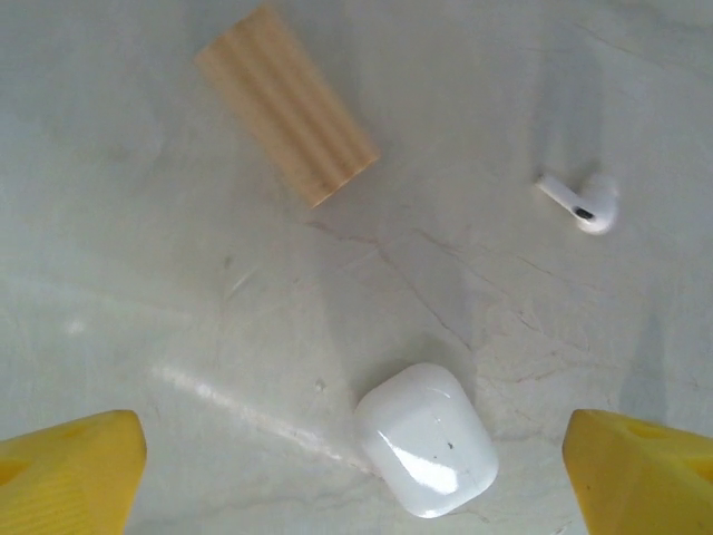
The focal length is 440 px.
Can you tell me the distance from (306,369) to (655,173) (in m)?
0.16

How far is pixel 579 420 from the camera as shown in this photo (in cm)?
8.7

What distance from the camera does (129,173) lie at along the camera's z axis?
15.1 centimetres

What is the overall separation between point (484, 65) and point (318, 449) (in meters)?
0.16

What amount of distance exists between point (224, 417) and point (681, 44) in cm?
23.2

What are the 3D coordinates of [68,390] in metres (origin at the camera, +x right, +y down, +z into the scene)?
(-0.104, 0.045, 0.160)

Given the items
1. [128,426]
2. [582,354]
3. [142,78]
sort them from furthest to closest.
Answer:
1. [582,354]
2. [142,78]
3. [128,426]

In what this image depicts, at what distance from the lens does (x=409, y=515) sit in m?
0.19

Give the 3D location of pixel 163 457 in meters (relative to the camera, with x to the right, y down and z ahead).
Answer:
(-0.073, 0.073, 0.169)

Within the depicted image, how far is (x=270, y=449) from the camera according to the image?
175mm

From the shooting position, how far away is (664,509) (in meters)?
0.07

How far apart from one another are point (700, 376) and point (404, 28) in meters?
0.20

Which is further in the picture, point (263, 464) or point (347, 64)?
point (263, 464)

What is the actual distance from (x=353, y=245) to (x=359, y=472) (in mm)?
95

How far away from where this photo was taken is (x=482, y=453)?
0.17 meters

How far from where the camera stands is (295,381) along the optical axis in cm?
17.2

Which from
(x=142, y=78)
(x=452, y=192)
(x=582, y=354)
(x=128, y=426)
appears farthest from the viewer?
(x=582, y=354)

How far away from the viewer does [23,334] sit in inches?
6.07

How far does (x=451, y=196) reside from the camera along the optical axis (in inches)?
6.63

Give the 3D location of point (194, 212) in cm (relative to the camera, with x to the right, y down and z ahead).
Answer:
(-5.6, -2.0, 15.6)

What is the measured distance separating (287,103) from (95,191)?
7.4cm

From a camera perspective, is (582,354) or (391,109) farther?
(582,354)
